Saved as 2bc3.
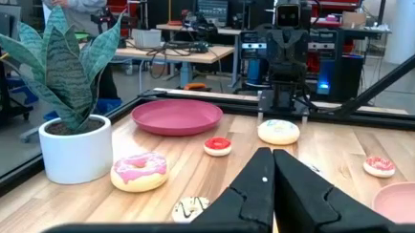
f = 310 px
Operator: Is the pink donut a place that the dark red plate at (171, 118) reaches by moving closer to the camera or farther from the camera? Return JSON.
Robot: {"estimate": "closer"}
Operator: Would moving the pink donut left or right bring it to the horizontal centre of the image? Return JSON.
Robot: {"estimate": "right"}
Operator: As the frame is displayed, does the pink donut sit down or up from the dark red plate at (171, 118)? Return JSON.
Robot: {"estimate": "down"}
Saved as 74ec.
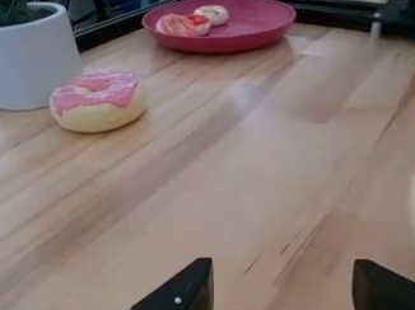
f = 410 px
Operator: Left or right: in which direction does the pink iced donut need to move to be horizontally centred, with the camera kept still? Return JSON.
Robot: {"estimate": "right"}
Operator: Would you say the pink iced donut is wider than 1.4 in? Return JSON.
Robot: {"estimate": true}
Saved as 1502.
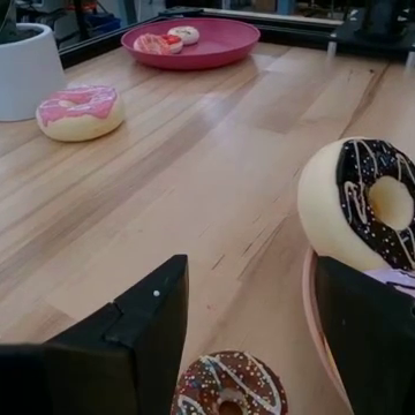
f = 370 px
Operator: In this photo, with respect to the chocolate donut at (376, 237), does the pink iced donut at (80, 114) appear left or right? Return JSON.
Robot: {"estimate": "left"}
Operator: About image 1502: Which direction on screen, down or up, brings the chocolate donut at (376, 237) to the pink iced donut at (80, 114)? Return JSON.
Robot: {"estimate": "up"}
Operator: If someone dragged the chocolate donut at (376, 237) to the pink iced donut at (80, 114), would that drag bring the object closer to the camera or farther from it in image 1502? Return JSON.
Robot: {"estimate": "farther"}
